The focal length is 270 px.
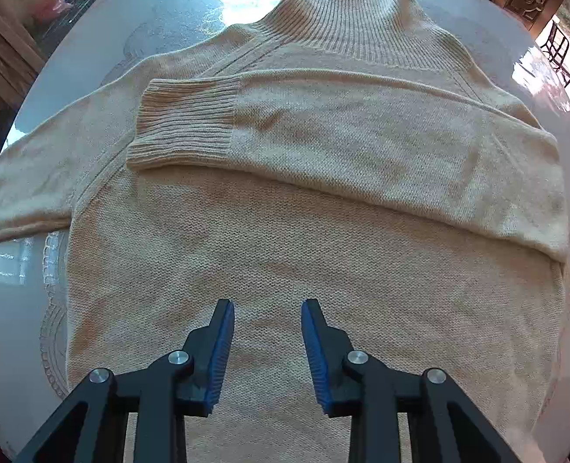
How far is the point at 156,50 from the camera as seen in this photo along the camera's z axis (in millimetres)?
218

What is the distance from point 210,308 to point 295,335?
0.055m

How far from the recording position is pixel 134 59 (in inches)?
8.51

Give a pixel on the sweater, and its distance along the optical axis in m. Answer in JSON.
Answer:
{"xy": [273, 244], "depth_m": 0.167}

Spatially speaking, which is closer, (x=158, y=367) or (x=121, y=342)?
(x=158, y=367)

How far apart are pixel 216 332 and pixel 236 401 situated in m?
0.091

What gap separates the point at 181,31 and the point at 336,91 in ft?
0.657

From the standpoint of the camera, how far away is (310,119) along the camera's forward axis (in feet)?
0.589

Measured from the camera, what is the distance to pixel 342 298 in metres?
0.159

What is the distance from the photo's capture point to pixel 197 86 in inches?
7.05

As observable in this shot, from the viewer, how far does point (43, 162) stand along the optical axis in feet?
0.610

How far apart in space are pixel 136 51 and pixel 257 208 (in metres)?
0.248

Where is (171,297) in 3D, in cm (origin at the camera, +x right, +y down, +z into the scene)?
(-7.4, 4.3, 16.0)

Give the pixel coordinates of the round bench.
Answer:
(2, 322)

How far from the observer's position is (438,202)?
16.9cm

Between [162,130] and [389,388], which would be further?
[162,130]

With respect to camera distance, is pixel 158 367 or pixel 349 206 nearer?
pixel 158 367

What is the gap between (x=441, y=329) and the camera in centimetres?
15.3

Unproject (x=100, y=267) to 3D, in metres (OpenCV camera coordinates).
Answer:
(-0.139, 0.027, 0.166)
